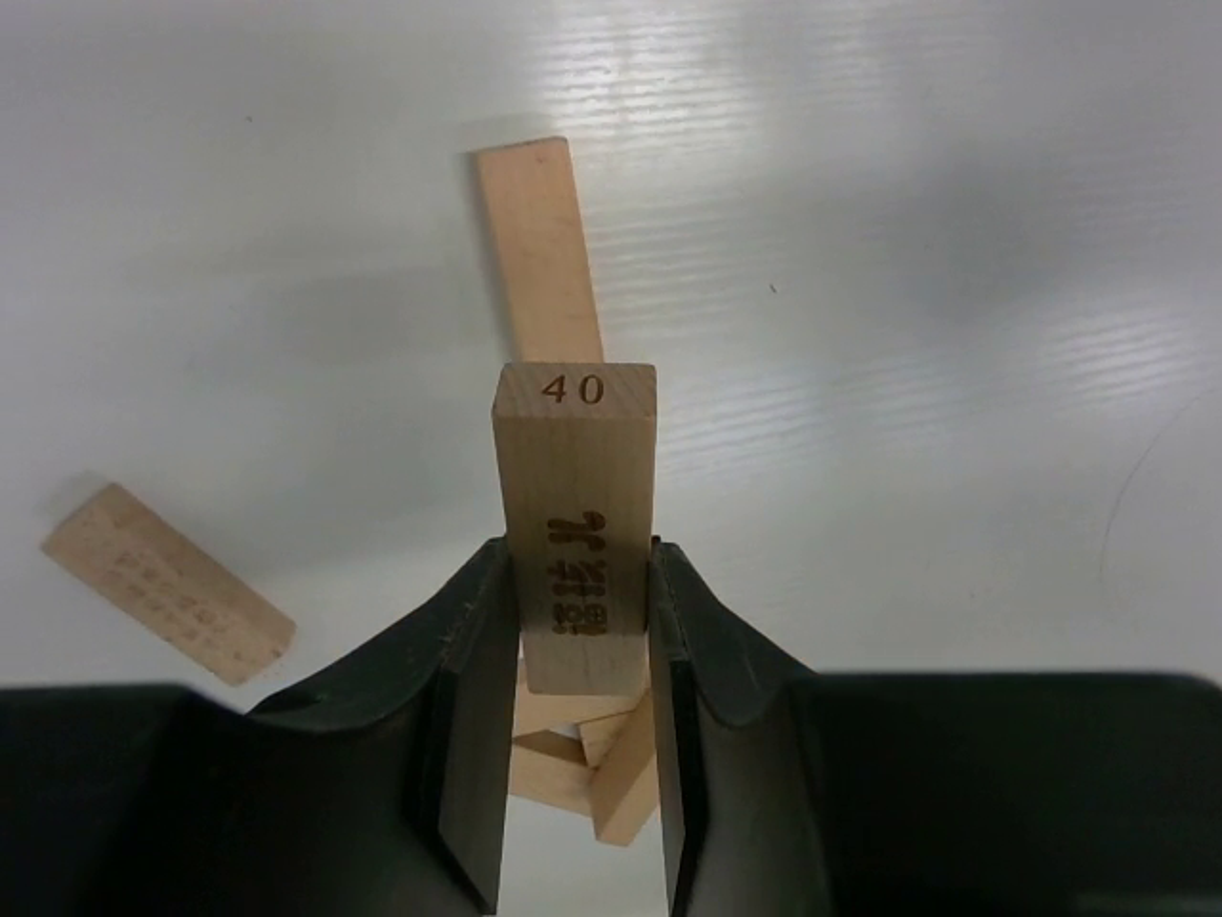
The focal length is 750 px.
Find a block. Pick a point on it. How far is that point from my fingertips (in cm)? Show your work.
Where the fingertips would meet: at (584, 552), depth: about 14.9 cm
Block: at (117, 545), depth: about 22.3 cm
Ahead = object depth - fingertip depth = 22.3 - 14.9 = 7.4 cm
Right of the fingertips: about -14.4 cm
Down from the fingertips: about 0.7 cm
Straight-line distance = sqrt(ahead^2 + right^2 + down^2) = sqrt(7.4^2 + (-14.4)^2 + 0.7^2) = 16.2 cm
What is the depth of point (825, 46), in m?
0.204
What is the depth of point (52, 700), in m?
0.034
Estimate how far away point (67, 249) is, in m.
0.198
